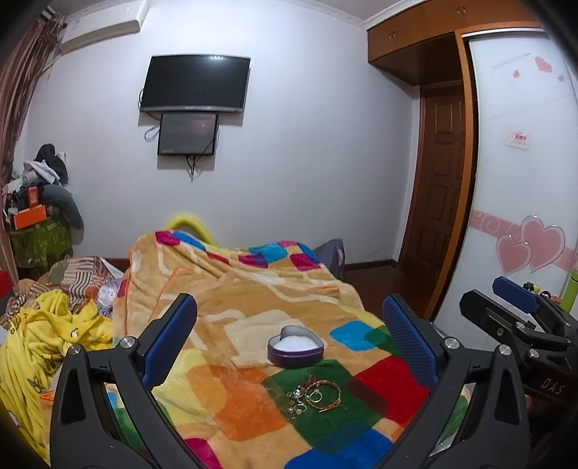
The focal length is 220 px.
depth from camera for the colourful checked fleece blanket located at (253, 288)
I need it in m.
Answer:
around 0.55 meters
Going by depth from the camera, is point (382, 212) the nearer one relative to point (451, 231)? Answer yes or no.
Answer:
no
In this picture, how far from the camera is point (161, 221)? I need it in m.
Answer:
around 1.38 meters
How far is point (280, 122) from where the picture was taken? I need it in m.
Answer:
around 1.45 meters
